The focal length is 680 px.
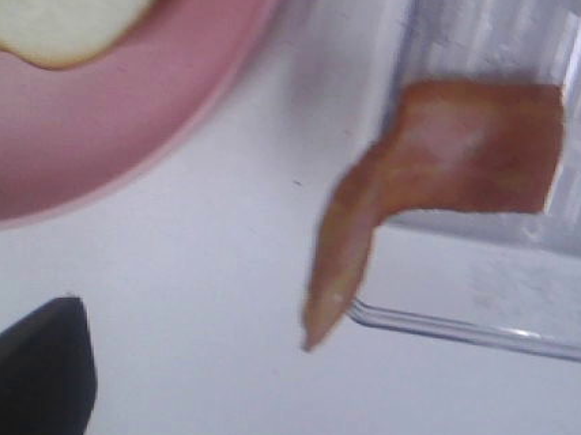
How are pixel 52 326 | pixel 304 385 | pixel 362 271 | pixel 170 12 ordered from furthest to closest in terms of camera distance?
pixel 304 385, pixel 170 12, pixel 362 271, pixel 52 326

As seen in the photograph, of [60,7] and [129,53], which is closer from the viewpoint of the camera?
[60,7]

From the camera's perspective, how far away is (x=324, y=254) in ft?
0.457

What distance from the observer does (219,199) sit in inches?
8.95

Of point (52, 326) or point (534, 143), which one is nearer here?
point (52, 326)

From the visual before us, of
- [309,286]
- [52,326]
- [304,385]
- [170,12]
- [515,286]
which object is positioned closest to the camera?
[52,326]

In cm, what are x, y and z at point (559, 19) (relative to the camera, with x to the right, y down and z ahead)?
(8.1, -5.9, 19.5)

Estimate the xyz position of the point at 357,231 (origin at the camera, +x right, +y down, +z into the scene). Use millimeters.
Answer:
(14, 3, 148)

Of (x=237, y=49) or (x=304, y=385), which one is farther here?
(x=304, y=385)

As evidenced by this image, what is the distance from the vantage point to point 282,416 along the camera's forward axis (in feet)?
0.845

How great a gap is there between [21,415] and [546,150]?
158mm

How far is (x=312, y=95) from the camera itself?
211 mm

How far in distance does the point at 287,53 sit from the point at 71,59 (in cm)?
6.2

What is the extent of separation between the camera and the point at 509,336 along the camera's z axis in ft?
0.776

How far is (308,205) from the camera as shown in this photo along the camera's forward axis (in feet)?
0.740

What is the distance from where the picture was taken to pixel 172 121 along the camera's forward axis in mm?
196

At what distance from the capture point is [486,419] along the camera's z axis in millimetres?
250

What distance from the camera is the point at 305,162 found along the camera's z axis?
22.0cm

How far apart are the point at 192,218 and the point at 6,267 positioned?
0.067 metres

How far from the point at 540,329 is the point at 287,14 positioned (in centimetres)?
13.7

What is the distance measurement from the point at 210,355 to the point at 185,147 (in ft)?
0.253

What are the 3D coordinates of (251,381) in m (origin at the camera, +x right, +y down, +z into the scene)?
(-0.014, 0.058, 0.253)

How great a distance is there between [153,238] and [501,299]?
0.120 metres
